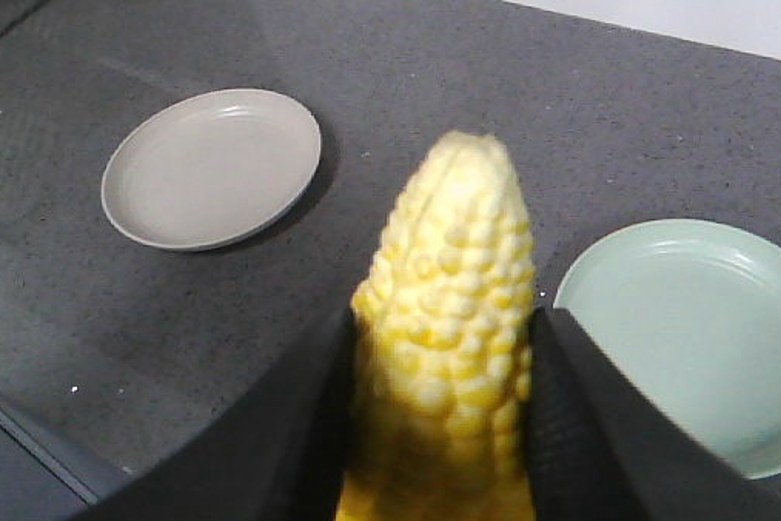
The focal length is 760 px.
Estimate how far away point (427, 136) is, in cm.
71.9
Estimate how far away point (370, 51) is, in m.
0.816
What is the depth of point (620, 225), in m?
0.618
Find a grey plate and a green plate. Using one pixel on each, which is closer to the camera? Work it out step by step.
Grey plate: at (211, 168), depth ≈ 70.7 cm
Green plate: at (707, 344), depth ≈ 52.8 cm
Compare the depths: 52.8 < 70.7
Answer: green plate
